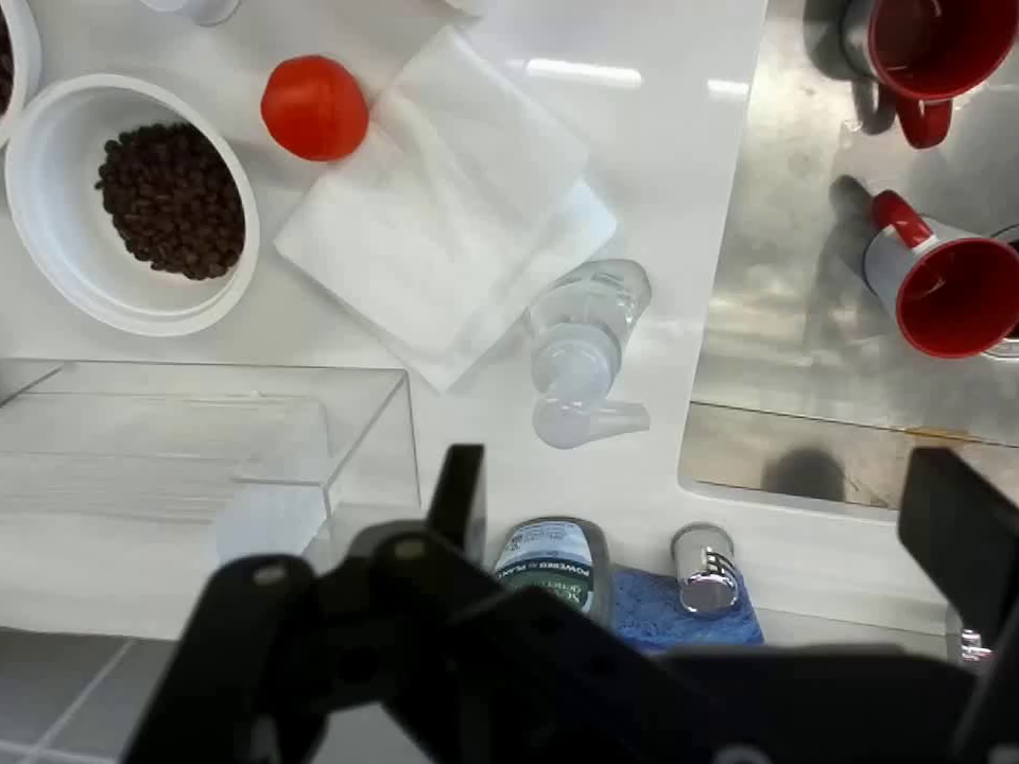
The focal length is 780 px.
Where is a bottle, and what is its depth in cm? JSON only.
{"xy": [555, 553], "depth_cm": 53.1}
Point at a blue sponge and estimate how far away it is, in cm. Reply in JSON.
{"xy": [654, 624], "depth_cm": 53.5}
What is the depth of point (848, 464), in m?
0.59
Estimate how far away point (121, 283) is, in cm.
50.6
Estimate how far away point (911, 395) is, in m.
0.60
